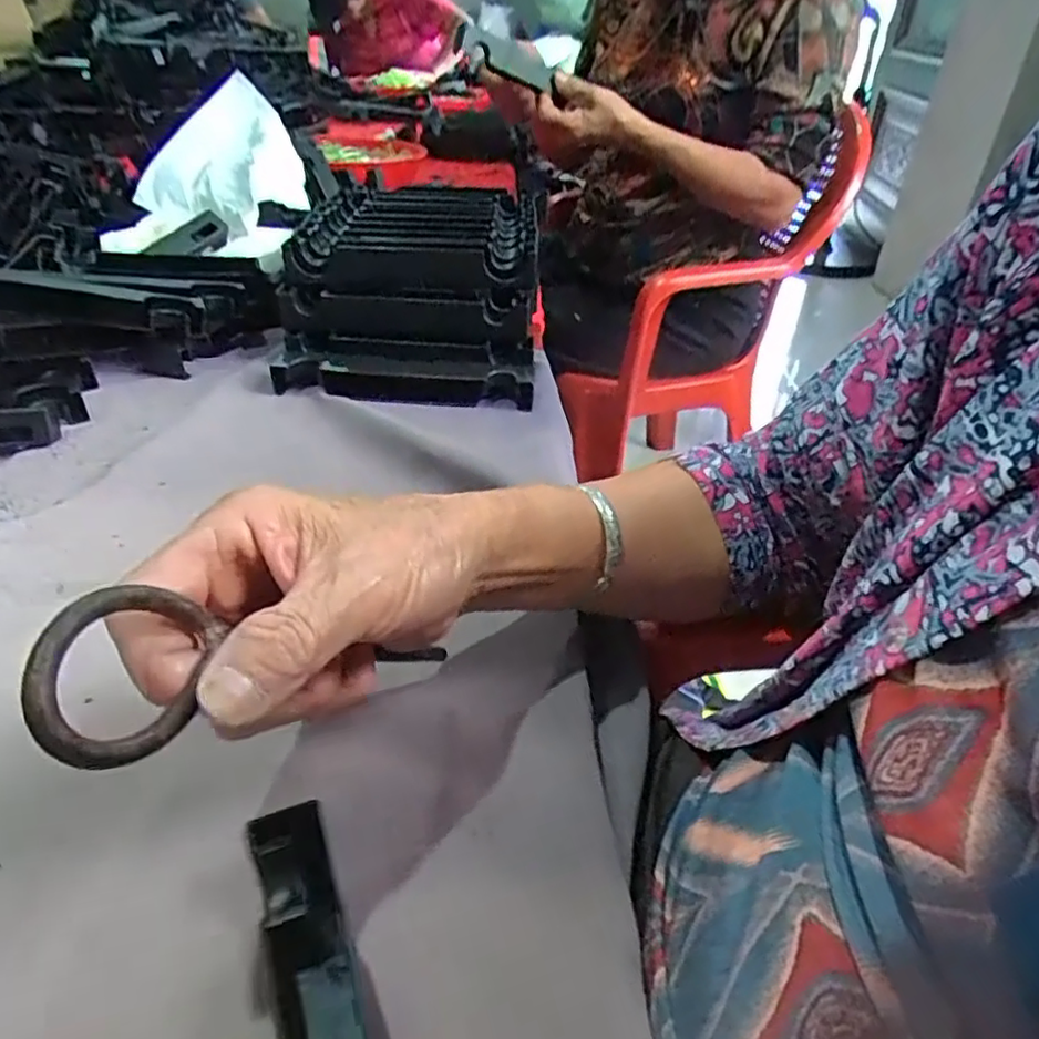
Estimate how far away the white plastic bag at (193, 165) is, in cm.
70.9
